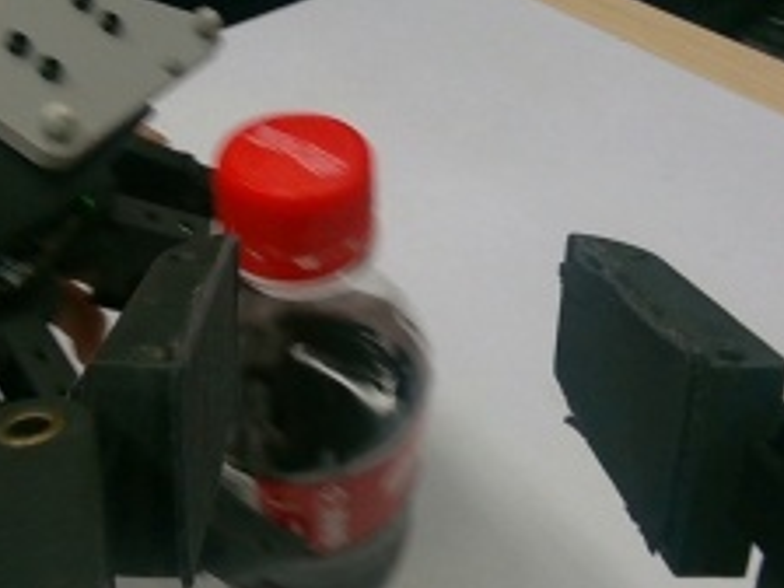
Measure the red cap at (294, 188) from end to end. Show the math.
Real size: about 3.3 cm
Edge pixels: (294, 113), (294, 281)
Size in the image = 281 - 113 = 168 px
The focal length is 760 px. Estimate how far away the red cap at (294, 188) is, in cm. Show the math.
Depth = focal length * real size / size in the image = 760 * 3.3 / 168 = 14.9 cm
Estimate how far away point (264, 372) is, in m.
0.160
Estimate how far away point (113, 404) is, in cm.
7.0
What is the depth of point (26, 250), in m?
0.171
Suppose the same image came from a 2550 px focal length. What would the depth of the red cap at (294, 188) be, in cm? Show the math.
Depth = focal length * real size / size in the image = 2550 * 3.3 / 168 = 50.1 cm
